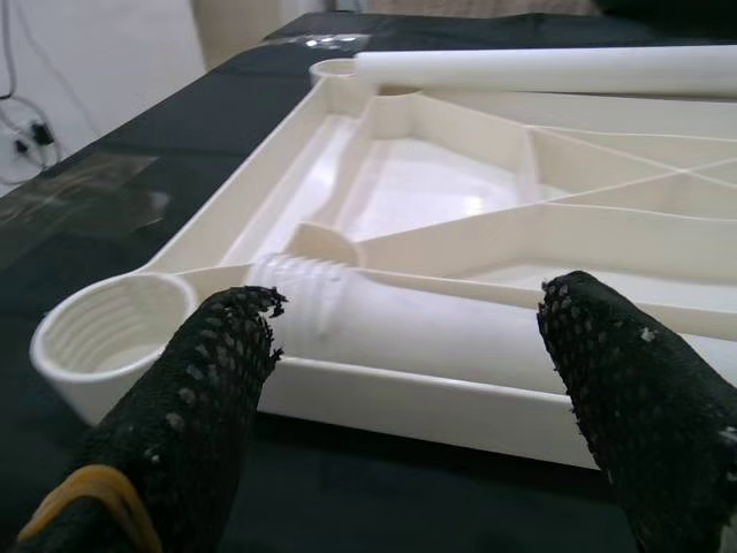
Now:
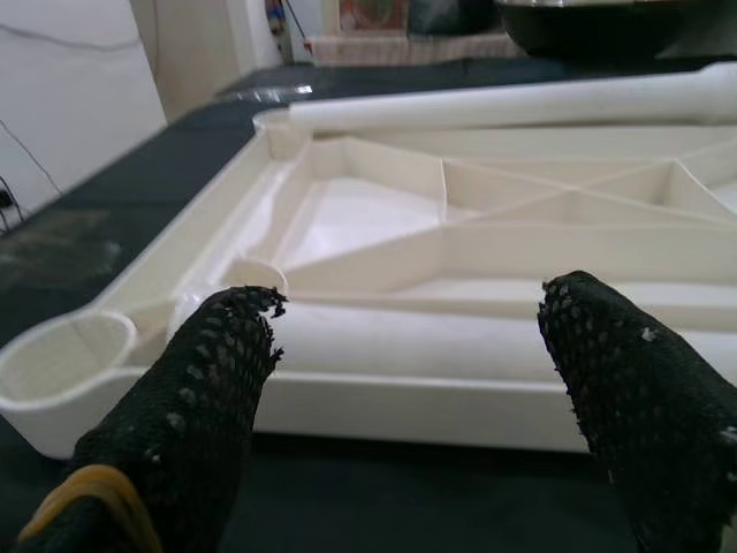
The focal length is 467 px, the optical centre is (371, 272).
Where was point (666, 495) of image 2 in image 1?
on the gripper
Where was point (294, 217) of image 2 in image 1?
[356, 179]
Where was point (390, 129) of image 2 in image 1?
[465, 88]
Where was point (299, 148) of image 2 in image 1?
[364, 102]
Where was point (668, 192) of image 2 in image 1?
out of view
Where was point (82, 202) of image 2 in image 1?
[127, 145]
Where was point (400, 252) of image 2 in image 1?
[484, 232]
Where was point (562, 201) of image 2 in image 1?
[670, 186]
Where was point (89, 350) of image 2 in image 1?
[142, 317]
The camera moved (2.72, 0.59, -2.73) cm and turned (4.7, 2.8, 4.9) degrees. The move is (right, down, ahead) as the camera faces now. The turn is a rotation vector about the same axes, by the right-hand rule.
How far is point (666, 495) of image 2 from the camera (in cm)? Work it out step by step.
In image 1: it moves with the camera, so can't triangulate
Depth: about 6.3 cm
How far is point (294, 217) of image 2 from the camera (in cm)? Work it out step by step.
In image 1: (356, 179)
Lens distortion: small
With the camera's turn undone = (356, 179) rotated by (-4.7, -2.8, -4.9) degrees = (327, 221)
Shift in x = 327 - 294 = 33 px
Pixels from centre = 327 - 371 = -44 px
Depth = (focal length * move right - pixels from centre * move ahead) / shift = (467 * 2.72 - (-44) * (-2.73)) / 33 = (1270.24 - 120.12) / 33 = 1150.12 / 33 = 34.9 cm
